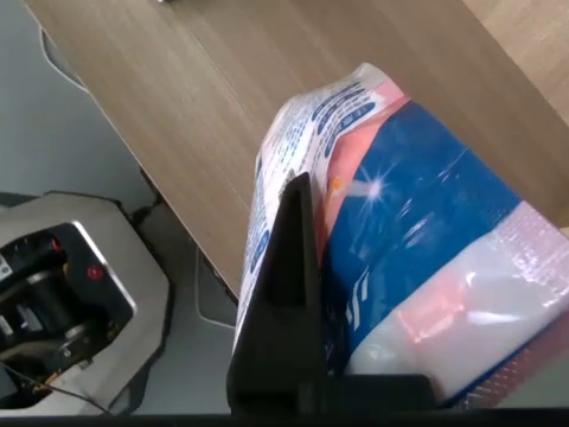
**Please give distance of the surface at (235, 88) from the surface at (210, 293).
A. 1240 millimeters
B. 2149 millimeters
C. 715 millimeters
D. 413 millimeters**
C. 715 millimeters

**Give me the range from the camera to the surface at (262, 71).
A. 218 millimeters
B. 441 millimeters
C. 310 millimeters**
B. 441 millimeters

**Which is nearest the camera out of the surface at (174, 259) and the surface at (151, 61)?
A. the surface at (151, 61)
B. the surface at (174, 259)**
A. the surface at (151, 61)

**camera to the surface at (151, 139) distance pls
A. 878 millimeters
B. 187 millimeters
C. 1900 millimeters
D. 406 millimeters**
D. 406 millimeters

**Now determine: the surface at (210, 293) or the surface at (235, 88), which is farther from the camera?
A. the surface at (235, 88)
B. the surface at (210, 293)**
B. the surface at (210, 293)

